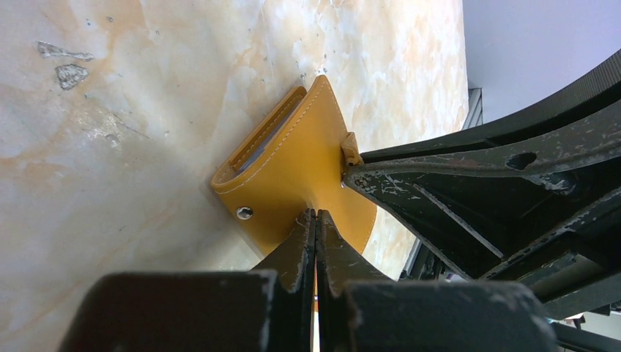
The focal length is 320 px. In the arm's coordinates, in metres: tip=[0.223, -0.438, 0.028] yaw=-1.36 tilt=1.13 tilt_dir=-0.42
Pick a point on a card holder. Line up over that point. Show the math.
Card holder: at (277, 179)
Where the gripper would land: (285, 212)
Gap right in the picture ~ -0.025 m
Gap up in the picture ~ 0.019 m
Picture right, in the arm's axes = (cos(yaw), sin(yaw)) = (cos(-1.36), sin(-1.36)) = (0.209, -0.978)
Picture up, in the arm's axes = (-sin(yaw), cos(yaw)) = (0.978, 0.209)
Move = gap right * picture right + gap up * picture up = -0.025 * (0.209, -0.978) + 0.019 * (0.978, 0.209) = (0.013, 0.028) m
Goal = tip + move = (0.223, -0.438) + (0.013, 0.028) = (0.236, -0.410) m
Distance to move = sqrt(0.013**2 + 0.028**2) = 0.031 m
Lined up before the move (within 0.02 m)? 0.031 >= 0.02, so no
